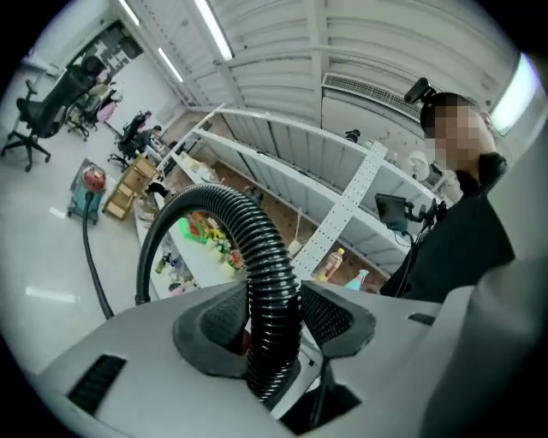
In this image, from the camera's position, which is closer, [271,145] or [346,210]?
[346,210]

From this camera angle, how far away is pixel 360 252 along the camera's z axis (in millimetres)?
1048

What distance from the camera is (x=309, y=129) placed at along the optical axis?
884 mm

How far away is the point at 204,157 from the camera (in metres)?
2.143

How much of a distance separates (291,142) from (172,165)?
211.8cm

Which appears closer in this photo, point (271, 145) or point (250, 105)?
point (271, 145)

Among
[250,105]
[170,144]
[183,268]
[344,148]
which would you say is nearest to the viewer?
[344,148]

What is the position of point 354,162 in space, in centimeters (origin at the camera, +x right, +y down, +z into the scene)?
(60.0, -43.1, 85.9)

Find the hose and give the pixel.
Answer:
(272,291)

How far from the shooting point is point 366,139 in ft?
3.968

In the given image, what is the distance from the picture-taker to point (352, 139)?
0.827 metres

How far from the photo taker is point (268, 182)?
1.339 meters

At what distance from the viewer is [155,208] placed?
1276mm

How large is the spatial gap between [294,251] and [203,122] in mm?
1971

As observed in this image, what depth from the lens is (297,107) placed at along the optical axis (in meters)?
1.784

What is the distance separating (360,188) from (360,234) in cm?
34.9

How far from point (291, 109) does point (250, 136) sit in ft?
3.516

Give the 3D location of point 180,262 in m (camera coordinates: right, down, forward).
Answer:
(-0.949, 0.439, 1.089)
